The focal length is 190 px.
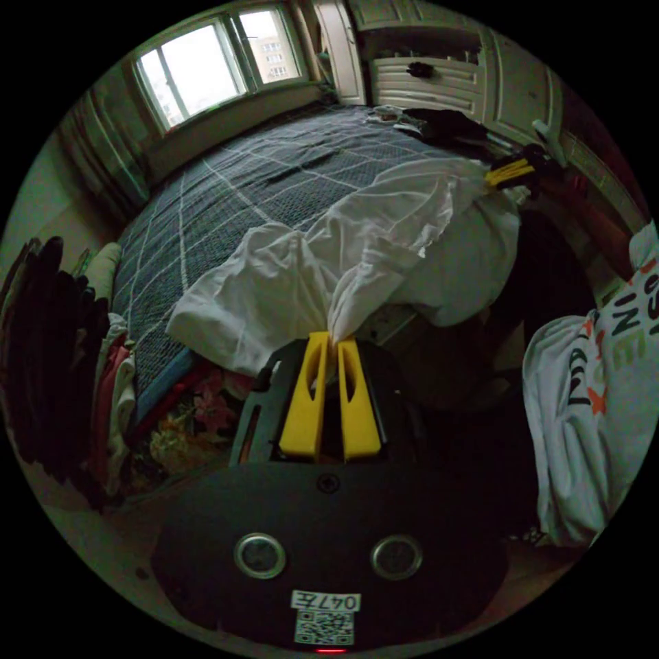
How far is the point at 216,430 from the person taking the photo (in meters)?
0.26

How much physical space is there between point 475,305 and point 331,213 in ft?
1.20

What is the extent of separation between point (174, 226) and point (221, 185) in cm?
26.9

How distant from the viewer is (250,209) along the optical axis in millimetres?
439

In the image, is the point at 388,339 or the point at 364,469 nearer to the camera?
the point at 364,469

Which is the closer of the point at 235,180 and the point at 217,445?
the point at 217,445

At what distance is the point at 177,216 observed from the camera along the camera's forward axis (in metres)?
0.58

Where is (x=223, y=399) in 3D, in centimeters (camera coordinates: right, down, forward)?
(-16.5, 9.3, 25.7)

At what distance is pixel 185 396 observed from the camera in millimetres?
254

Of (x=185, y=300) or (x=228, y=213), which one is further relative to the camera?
(x=228, y=213)

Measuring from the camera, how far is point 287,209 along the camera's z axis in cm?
40.9

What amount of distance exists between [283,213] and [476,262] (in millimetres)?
456

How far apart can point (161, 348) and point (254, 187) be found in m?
0.59

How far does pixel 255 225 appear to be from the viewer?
388 millimetres

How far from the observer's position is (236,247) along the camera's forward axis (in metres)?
0.37

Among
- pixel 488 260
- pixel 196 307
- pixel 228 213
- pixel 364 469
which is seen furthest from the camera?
pixel 228 213

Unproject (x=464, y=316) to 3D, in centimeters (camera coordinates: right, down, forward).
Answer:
(29.4, -4.9, 37.2)

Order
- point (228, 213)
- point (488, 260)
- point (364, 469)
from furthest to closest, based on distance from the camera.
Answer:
point (228, 213), point (488, 260), point (364, 469)

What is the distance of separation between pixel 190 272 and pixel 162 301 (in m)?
0.10

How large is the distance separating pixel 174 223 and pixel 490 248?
1088 mm

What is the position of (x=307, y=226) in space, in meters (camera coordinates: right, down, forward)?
(-0.051, -0.232, 0.362)

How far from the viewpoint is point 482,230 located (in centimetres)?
33.5

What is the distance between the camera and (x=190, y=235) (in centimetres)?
46.2
